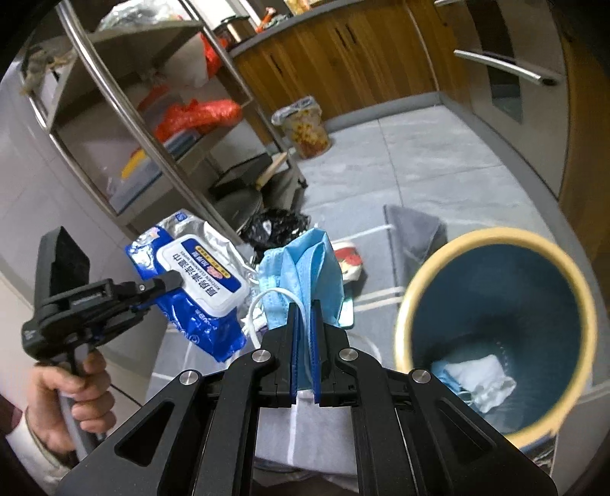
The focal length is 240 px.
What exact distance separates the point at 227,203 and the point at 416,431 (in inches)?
30.59

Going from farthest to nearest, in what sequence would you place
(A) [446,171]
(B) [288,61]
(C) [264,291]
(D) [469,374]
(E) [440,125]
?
(B) [288,61], (E) [440,125], (A) [446,171], (D) [469,374], (C) [264,291]

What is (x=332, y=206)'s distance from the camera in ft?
2.848

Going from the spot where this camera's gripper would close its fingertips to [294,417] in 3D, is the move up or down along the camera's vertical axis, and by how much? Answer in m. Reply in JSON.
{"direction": "down", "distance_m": 0.166}

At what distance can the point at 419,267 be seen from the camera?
0.401m

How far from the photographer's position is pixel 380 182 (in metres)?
0.835

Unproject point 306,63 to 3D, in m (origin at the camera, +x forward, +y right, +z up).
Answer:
(1.023, 0.002, 1.071)

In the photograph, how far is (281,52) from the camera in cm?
97.5

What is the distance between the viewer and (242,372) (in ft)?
0.226

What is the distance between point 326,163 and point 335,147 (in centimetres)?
16.9

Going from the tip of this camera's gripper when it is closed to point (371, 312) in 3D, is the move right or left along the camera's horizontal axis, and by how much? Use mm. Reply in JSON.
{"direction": "right", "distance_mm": 83}

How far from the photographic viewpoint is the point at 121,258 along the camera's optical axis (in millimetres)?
595

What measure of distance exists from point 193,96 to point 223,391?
52.67 inches

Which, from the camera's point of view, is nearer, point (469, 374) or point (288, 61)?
point (469, 374)

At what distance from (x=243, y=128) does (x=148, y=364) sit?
1397 mm

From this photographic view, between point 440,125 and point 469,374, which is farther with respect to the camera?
point 440,125

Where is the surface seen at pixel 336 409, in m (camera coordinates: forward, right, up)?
(0.224, 0.034, -0.179)

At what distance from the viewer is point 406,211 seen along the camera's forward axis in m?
0.404

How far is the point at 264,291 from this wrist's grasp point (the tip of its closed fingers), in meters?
0.029

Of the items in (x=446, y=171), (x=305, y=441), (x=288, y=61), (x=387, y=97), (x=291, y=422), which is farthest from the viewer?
(x=387, y=97)

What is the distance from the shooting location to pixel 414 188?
728mm

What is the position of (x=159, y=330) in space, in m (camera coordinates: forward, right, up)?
(0.672, -0.513, -0.273)

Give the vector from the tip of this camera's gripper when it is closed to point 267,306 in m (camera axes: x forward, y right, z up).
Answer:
(0.003, -0.023, 0.005)

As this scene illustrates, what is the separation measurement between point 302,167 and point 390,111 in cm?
66.6

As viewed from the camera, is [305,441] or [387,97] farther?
[387,97]

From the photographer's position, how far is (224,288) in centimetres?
21.6

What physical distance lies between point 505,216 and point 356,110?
1.087m
